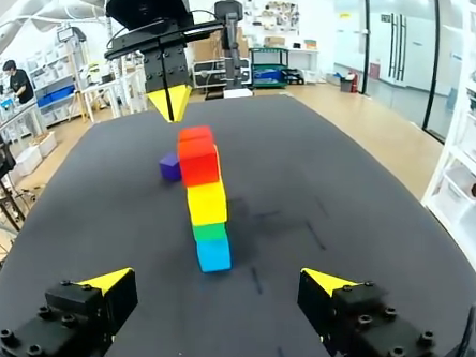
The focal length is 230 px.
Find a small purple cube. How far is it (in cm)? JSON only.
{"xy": [169, 165], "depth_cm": 33.7}
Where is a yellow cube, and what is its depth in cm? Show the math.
Location: (208, 208)
Edge pixels: (204, 185), (211, 223)
Span in the image = √((211 − 204)² + (223 − 185)²) = 39 px
True span ≈ 3.3 cm
Distance from the camera = focal length × true span ÷ span in the image = 230 × 3.3 ÷ 39 = 19.5 cm
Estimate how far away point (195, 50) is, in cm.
324.6
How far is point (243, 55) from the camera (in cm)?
336.8
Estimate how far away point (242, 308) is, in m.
0.189
